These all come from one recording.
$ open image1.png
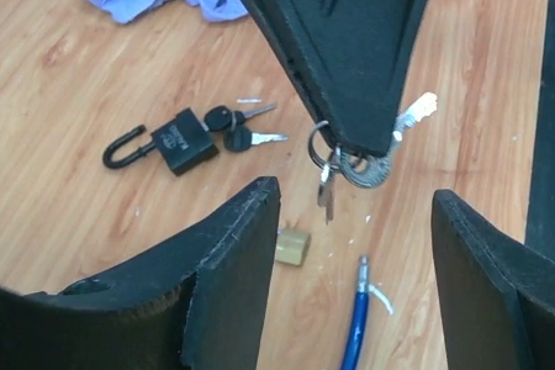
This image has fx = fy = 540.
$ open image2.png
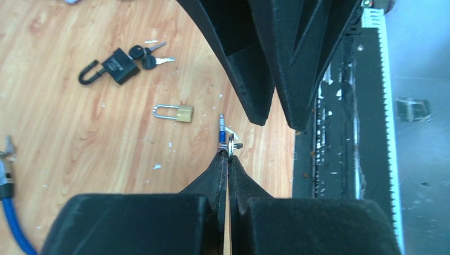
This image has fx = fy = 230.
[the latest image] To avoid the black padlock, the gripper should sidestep right.
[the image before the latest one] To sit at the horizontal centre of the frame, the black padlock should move right.
